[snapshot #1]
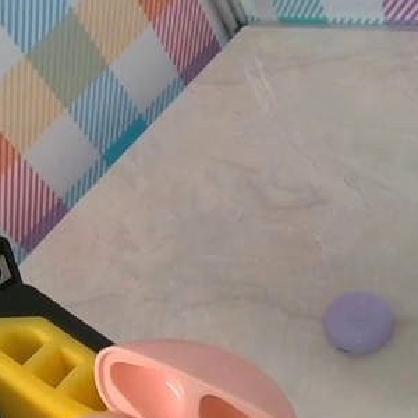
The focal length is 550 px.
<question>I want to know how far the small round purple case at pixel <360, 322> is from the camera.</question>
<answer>0.399 m</answer>
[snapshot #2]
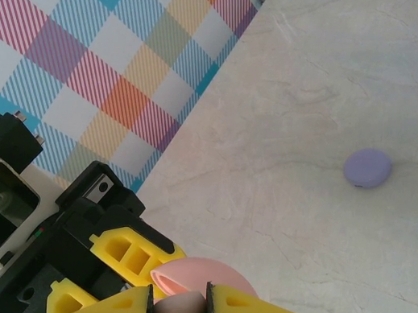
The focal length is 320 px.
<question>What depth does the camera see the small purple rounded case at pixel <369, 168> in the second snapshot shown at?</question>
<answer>0.366 m</answer>
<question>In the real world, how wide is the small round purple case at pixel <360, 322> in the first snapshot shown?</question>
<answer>0.051 m</answer>
